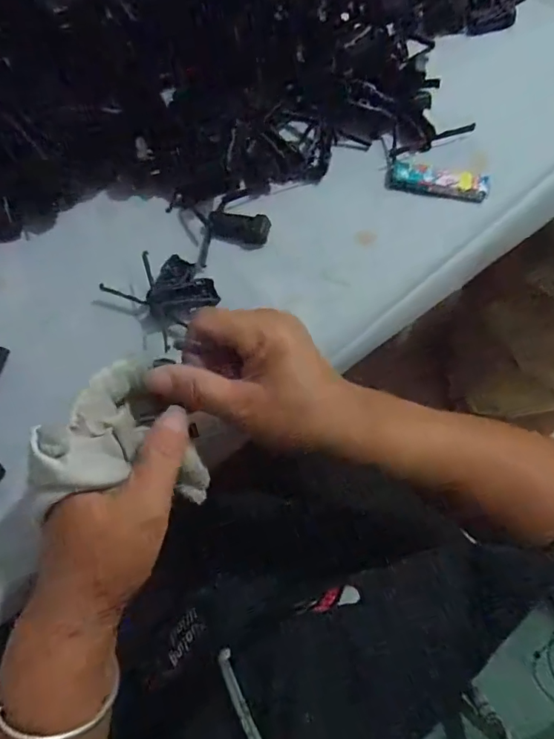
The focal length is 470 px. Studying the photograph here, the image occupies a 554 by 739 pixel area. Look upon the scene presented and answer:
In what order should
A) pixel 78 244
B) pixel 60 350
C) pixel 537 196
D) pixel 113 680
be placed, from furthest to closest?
pixel 537 196 → pixel 78 244 → pixel 60 350 → pixel 113 680

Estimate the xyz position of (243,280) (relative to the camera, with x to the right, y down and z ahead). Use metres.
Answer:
(-0.027, -0.070, 0.371)

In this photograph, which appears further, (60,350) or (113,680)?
(60,350)

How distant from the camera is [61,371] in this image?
34.4cm

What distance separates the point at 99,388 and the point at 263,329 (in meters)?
0.09

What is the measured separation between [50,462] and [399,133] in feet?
1.25

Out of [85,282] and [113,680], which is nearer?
[113,680]

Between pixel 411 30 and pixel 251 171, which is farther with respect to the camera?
pixel 411 30

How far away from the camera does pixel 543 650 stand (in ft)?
0.67

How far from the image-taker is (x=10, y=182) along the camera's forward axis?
0.38 meters

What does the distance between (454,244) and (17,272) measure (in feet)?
1.18

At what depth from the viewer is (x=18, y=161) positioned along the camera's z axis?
373 mm

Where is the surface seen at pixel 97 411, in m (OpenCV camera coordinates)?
(-0.091, 0.021, 0.238)

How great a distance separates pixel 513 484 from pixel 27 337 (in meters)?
0.35

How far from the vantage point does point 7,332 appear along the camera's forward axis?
0.35 m

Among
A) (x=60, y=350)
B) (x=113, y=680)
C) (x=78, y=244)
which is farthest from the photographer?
(x=78, y=244)

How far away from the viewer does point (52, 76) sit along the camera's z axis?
35.9cm

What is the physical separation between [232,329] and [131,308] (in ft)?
0.49

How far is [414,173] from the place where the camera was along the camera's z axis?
0.39 m

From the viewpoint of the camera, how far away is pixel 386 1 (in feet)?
1.37

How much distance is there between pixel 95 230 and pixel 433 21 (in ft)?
1.28

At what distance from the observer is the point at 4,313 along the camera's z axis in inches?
14.07

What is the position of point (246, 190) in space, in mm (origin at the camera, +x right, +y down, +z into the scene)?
(-25, -151, 396)
